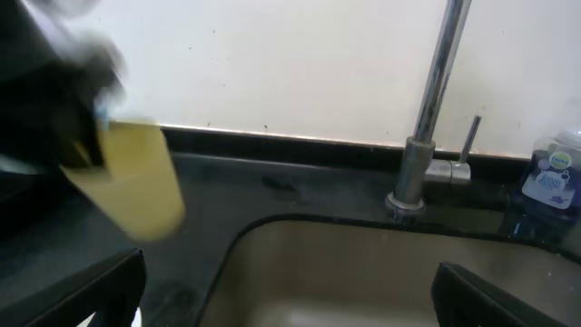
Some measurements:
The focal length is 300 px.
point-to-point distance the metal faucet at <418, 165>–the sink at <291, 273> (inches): 8.4
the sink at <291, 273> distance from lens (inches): 15.1
